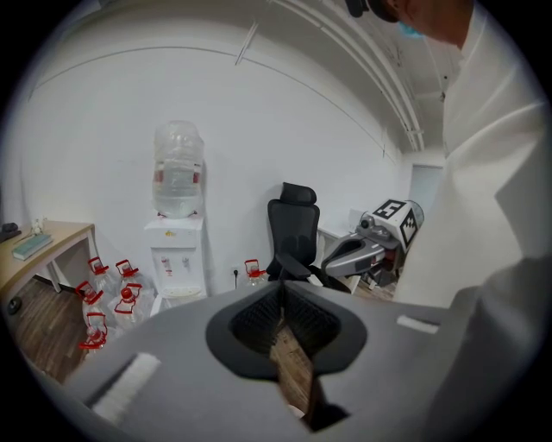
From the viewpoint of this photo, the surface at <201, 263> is 63.2 cm away.
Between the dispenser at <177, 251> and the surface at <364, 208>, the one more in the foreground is the dispenser at <177, 251>.
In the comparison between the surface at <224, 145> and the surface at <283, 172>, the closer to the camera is the surface at <224, 145>.
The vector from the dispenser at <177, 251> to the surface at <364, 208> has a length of 198.0 cm.
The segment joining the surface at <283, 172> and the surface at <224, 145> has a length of 47.7 cm.
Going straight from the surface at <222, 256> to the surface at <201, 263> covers 32.3 cm.
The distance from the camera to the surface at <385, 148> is 158.4 cm.
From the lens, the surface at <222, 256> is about 95.0 cm away.
